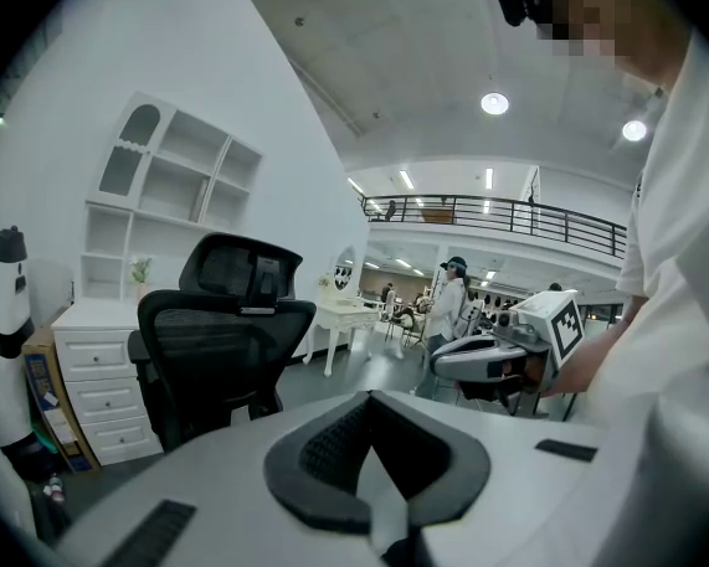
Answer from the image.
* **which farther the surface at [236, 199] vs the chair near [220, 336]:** surface at [236, 199]
